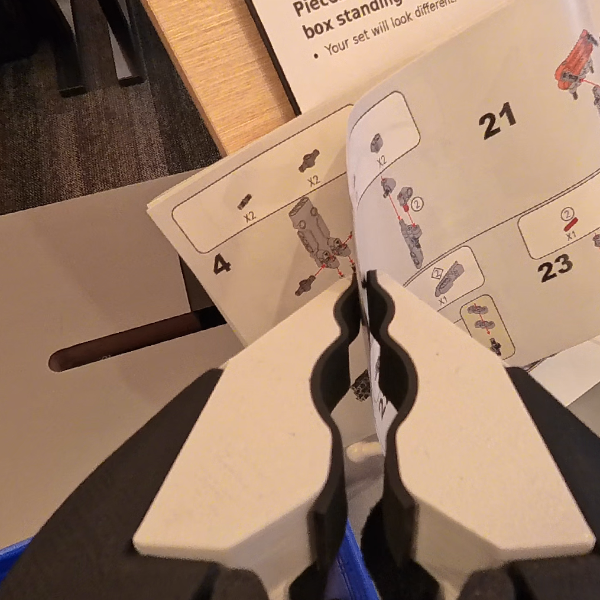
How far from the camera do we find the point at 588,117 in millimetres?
154

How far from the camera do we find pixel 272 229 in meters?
0.169

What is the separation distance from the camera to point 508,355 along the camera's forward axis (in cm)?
17.3

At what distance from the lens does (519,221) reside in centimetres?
16.0

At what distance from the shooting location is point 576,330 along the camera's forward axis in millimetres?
168

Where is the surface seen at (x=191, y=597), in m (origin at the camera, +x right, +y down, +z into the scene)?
(-0.013, 0.037, 0.059)

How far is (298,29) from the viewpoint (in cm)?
15.7

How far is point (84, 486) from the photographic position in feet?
0.249

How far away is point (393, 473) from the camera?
71 millimetres

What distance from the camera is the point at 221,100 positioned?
0.526 ft
